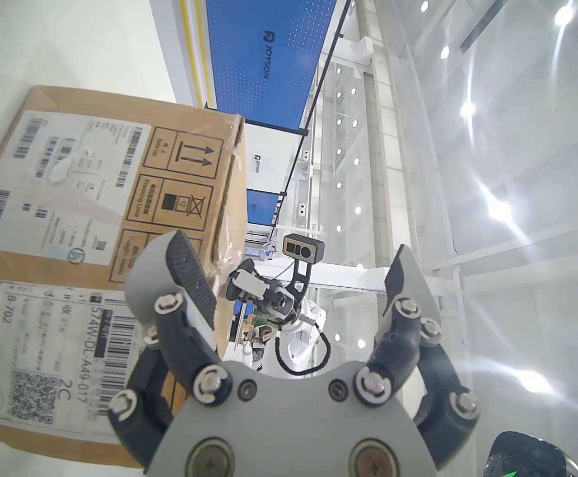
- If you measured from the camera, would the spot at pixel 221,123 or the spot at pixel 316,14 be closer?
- The nearer one is the spot at pixel 221,123.
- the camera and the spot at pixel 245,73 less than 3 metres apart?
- Yes
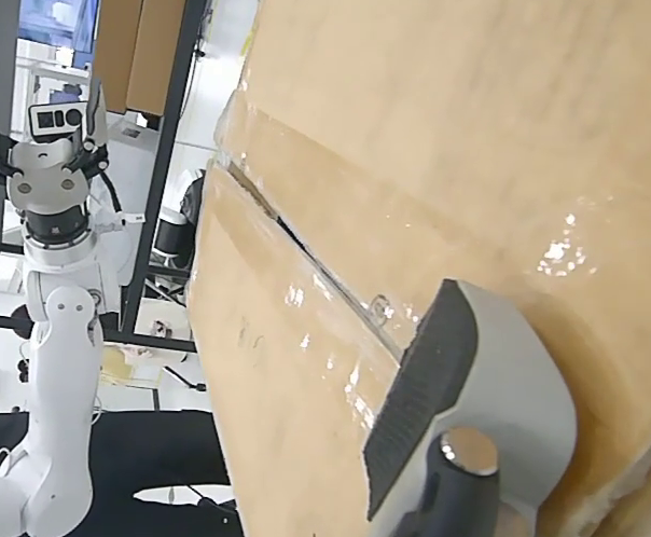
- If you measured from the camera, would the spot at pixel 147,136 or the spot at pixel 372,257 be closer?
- The nearer one is the spot at pixel 372,257.
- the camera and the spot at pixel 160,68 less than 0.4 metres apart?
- No
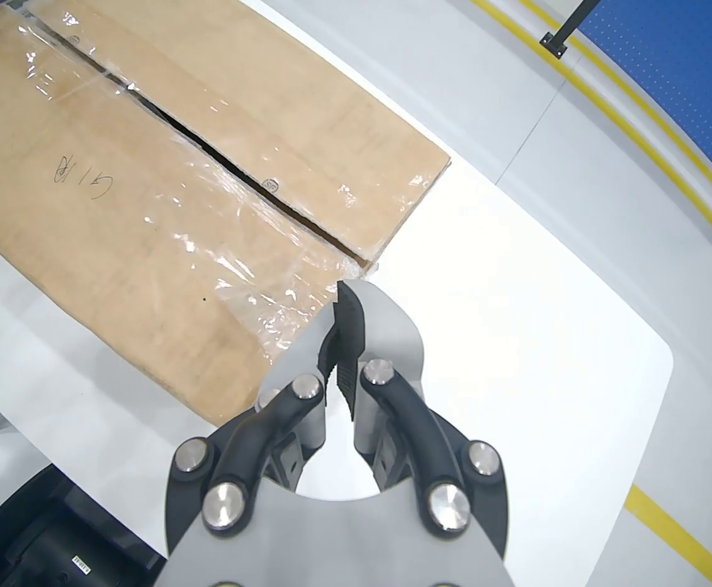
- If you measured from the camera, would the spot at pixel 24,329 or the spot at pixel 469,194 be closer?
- The nearer one is the spot at pixel 24,329.
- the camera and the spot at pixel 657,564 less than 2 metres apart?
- Yes
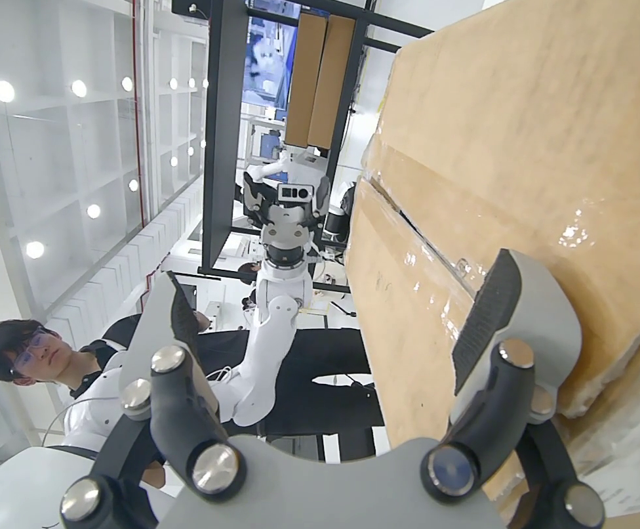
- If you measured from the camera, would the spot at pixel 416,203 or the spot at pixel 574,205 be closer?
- The nearer one is the spot at pixel 574,205.
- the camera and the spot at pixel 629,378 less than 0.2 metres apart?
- Yes
